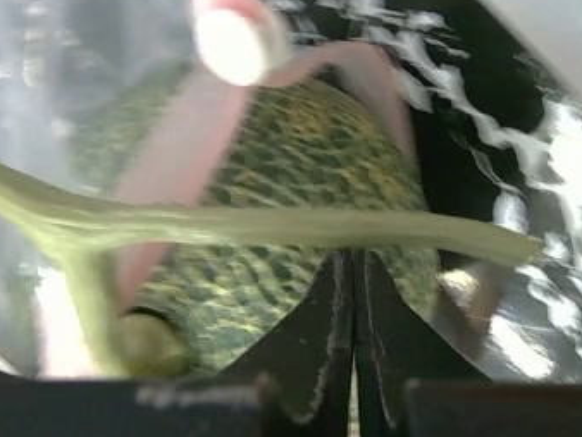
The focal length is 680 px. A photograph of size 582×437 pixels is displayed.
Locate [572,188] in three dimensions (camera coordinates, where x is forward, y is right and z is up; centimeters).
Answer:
(19.5, 8.5, 0.9)

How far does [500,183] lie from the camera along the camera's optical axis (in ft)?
0.69

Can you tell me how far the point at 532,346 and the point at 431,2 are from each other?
4.80 inches

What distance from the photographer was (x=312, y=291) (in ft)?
0.38

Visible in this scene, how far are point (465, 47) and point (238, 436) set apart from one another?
178 mm

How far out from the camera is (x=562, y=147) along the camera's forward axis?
0.19 meters

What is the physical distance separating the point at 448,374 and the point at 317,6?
16.6cm

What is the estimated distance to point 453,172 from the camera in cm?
21.7

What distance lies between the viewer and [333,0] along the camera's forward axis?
0.706 feet

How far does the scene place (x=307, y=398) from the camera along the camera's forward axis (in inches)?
2.95

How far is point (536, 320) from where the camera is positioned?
0.736 ft

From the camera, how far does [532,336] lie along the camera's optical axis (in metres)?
0.23

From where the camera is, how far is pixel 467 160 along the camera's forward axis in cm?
21.2

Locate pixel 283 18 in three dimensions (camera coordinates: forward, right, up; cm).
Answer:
(23.0, -0.3, 6.9)

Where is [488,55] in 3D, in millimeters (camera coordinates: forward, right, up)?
(193, 58, 48)
